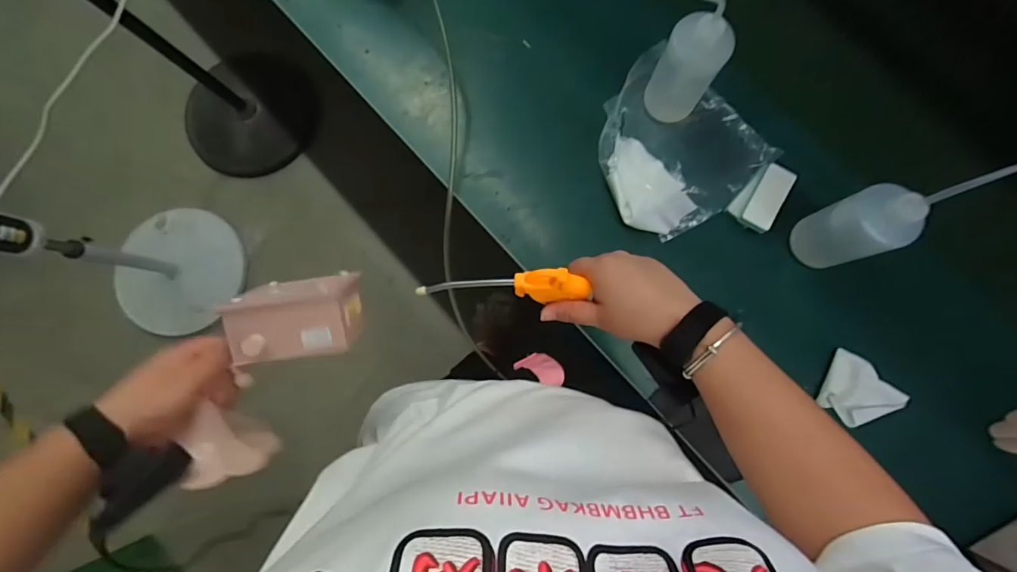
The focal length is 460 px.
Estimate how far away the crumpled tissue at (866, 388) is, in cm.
63.4
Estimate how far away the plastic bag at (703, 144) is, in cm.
66.1
